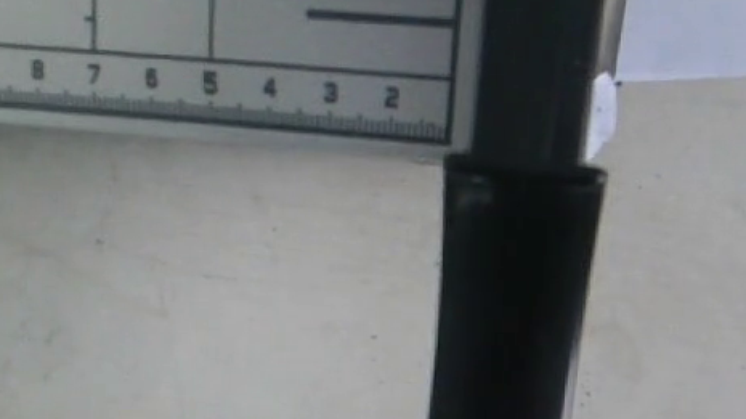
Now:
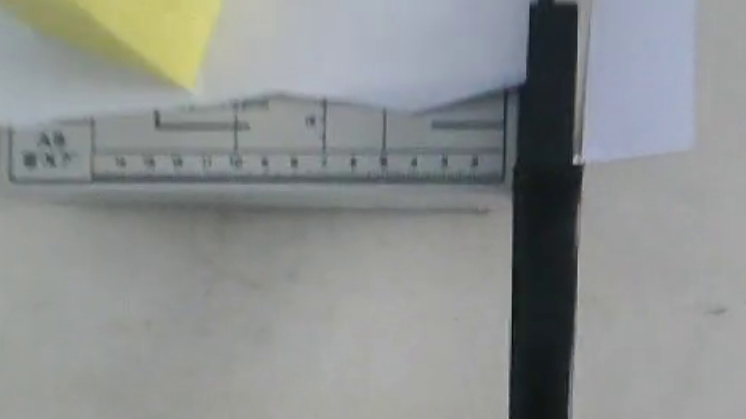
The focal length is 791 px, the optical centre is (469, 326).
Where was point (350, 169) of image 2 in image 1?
[145, 93]
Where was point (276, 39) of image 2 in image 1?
out of view
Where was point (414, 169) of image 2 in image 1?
[270, 102]
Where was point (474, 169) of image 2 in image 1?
[389, 113]
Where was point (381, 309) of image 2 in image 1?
[252, 312]
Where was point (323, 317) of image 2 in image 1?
[157, 316]
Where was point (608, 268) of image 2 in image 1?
[647, 279]
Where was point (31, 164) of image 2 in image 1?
out of view
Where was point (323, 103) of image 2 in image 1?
out of view
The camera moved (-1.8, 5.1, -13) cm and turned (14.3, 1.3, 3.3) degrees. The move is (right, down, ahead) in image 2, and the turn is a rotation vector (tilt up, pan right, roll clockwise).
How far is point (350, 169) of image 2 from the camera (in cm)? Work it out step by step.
Match in image 1: (145, 93)
Lens distortion: small
Without the rotation = (145, 93) rotated by (-14.3, -1.3, -3.3) degrees = (129, 314)
Parallax in x = 129 − 350 = -221 px
Pixels from centre = 129 − 469 = -340 px
Depth = (focal length × move right − pixels from centre × move ahead) ÷ parallax = (791 × (-1.8) − (-340) × (-13)) ÷ (-221) = (-1423.8 − 4420) ÷ (-221) = -5843.8 ÷ (-221) = 26.4 cm
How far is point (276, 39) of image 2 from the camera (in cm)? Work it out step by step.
Match in image 1: out of view, so can't triangulate
Estimated depth ≈ 26.5 cm
